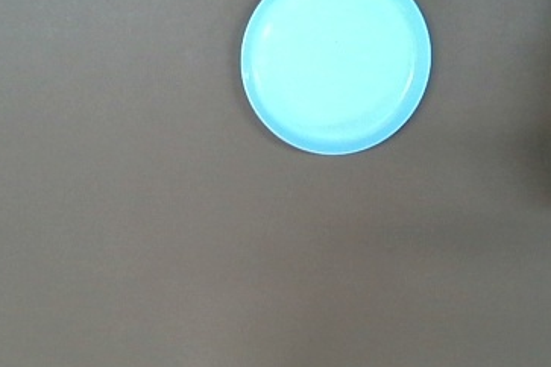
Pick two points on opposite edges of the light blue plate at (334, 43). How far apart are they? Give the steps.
Actual size ~ 18.4 cm
Edge pixels: (242, 58), (430, 58)
Size in the image = 430 - 242 = 188 px
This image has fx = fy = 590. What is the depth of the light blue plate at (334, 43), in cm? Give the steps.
Distance from the camera = focal length * actual size / size in the image = 590 * 18.4 / 188 = 57.7 cm
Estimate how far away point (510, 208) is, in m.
0.616
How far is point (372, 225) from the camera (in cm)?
63.0
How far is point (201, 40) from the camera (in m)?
0.597
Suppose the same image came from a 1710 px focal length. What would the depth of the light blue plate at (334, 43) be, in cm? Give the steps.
Distance from the camera = focal length * actual size / size in the image = 1710 * 18.4 / 188 = 167.4 cm
